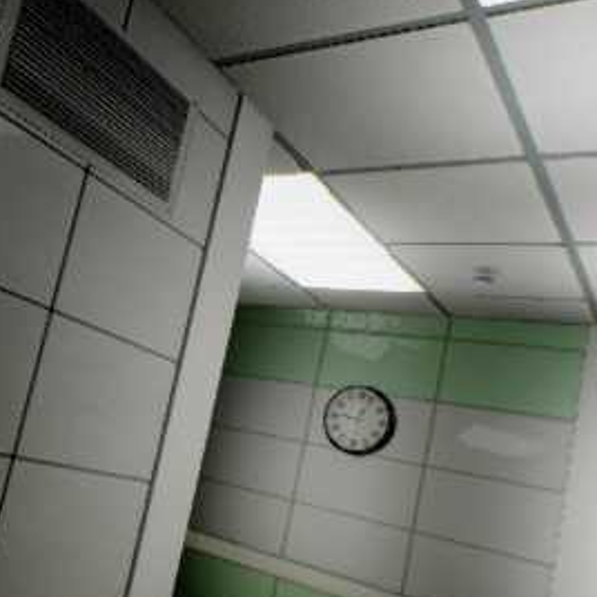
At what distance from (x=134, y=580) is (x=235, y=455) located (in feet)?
12.5

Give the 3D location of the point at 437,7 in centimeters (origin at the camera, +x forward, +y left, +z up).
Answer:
(247, -40, 90)

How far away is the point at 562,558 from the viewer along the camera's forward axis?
16.9 ft

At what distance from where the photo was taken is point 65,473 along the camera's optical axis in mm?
2292

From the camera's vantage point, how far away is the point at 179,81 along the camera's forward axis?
2.75 metres

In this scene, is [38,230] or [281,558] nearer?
[38,230]

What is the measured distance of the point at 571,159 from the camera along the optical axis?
331 centimetres

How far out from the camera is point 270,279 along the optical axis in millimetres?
5863

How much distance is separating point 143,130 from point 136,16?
1.27ft

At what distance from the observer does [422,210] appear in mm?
4052

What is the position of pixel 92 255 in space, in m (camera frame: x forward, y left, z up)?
(2.37, 0.71, 0.15)

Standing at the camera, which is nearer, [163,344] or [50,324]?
[50,324]

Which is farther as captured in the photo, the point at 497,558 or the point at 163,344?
the point at 497,558

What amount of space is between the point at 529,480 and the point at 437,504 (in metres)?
0.64

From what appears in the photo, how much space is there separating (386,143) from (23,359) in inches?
77.3

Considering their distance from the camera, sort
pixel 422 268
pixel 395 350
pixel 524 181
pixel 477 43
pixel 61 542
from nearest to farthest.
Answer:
pixel 61 542 → pixel 477 43 → pixel 524 181 → pixel 422 268 → pixel 395 350

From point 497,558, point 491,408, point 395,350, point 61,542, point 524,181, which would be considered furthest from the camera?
point 395,350

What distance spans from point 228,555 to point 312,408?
147 cm

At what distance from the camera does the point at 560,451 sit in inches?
213

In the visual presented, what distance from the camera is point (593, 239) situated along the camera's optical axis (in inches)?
161

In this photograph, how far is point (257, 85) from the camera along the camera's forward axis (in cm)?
304

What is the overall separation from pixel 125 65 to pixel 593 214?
94.1 inches

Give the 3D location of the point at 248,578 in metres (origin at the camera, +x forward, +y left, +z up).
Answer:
(5.99, 0.45, -2.39)
